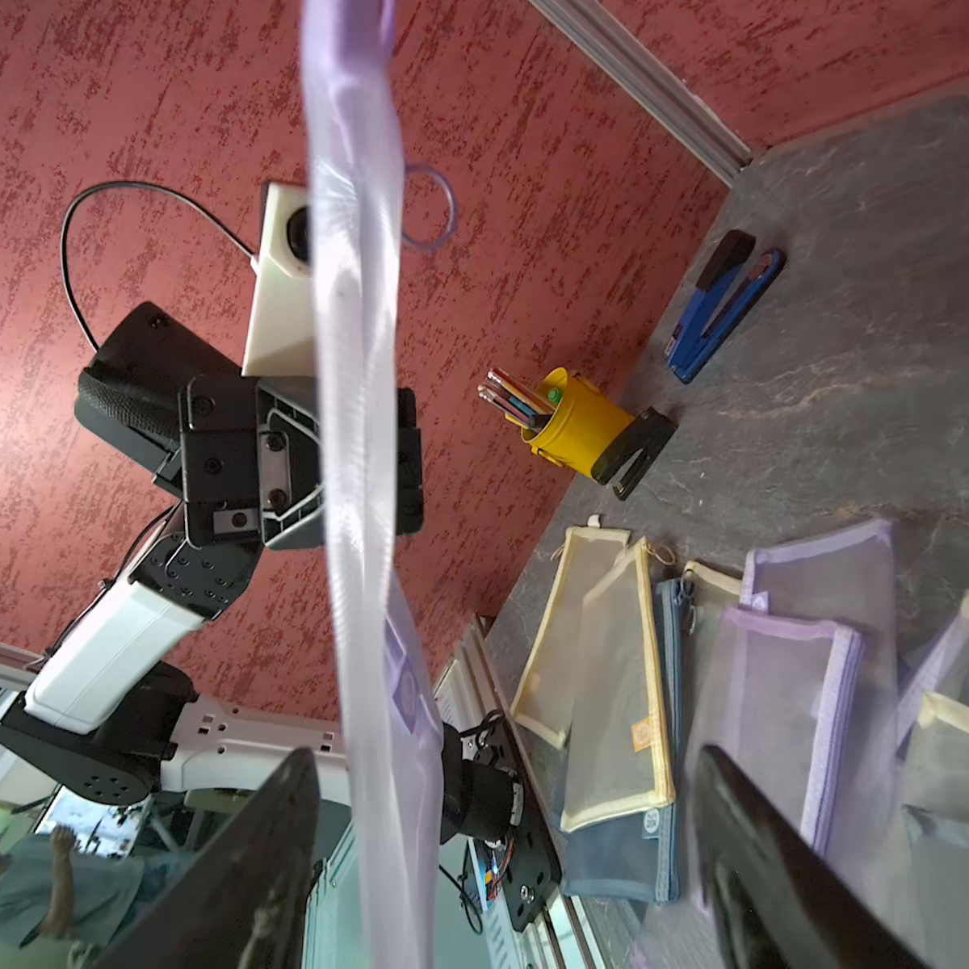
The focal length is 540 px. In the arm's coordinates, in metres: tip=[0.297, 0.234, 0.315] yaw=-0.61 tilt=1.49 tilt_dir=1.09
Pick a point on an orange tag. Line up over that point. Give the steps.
Orange tag: at (641, 736)
Spot straight below the gripper: right of the picture
Offset right in the picture ≈ -0.185 m
Offset up in the picture ≈ 0.186 m
Picture right, in the arm's axes = (cos(yaw), sin(yaw)) = (cos(-0.61), sin(-0.61)) = (0.820, -0.573)
Picture up, in the arm's axes = (-sin(yaw), cos(yaw)) = (0.573, 0.820)
Move = offset right × picture right + offset up × picture up = -0.185 × (0.820, -0.573) + 0.186 × (0.573, 0.820) = (-0.045, 0.259) m
Target = tip + move = (0.297, 0.234) + (-0.045, 0.259) = (0.252, 0.493) m
Distance to move = √((-0.045)² + 0.259²) = 0.263 m
Already lined up (within 0.02 m)? 0.263 ≥ 0.02, so no
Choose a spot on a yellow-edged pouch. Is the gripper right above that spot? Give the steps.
Yellow-edged pouch: at (616, 653)
Spot straight below the gripper: right of the picture
Offset right in the picture ≈ -0.200 m
Offset up in the picture ≈ 0.270 m
Picture right, in the arm's axes = (cos(yaw), sin(yaw)) = (cos(-0.61), sin(-0.61)) = (0.820, -0.573)
Picture up, in the arm's axes = (-sin(yaw), cos(yaw)) = (0.573, 0.820)
Move = offset right × picture right + offset up × picture up = -0.200 × (0.820, -0.573) + 0.270 × (0.573, 0.820) = (-0.009, 0.336) m
Target = tip + move = (0.297, 0.234) + (-0.009, 0.336) = (0.288, 0.570) m
Distance to move = √((-0.009)² + 0.336²) = 0.336 m
Lined up (within 0.02 m)? 0.336 ≥ 0.02, so no
